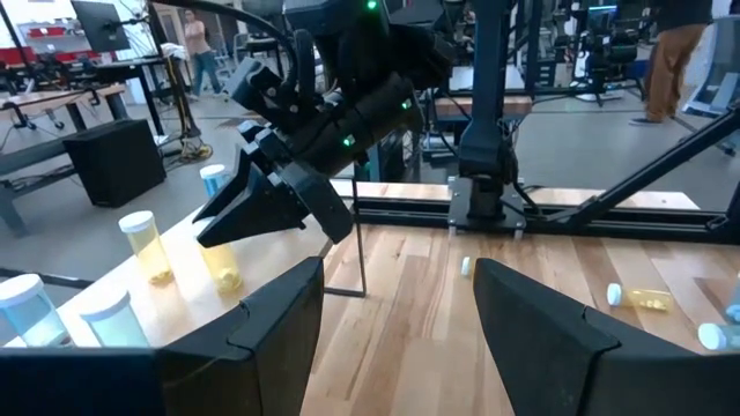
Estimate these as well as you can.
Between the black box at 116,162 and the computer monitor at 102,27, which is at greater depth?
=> The computer monitor.
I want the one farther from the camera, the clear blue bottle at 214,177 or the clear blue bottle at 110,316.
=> The clear blue bottle at 214,177.
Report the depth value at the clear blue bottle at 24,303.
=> 24.0 cm.
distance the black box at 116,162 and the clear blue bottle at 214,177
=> 292.1 cm.
